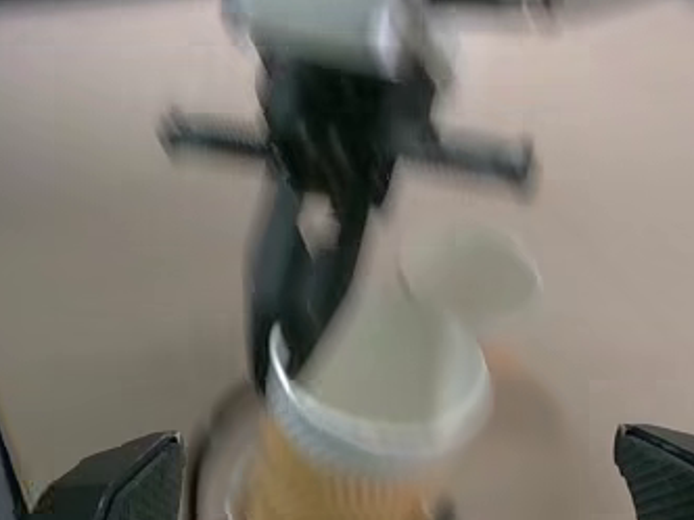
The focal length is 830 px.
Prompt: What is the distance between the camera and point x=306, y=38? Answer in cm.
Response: The depth is 18.9 centimeters.

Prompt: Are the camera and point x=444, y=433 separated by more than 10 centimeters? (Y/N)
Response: Y.

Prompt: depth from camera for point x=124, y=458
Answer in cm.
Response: 8.9 centimeters, roughly.

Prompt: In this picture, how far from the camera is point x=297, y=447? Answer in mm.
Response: It's 235 millimeters away.

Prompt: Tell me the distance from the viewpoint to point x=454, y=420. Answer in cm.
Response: Its depth is about 24.0 centimeters.

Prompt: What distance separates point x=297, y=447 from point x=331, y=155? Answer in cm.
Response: I'd say 8.4 centimeters.

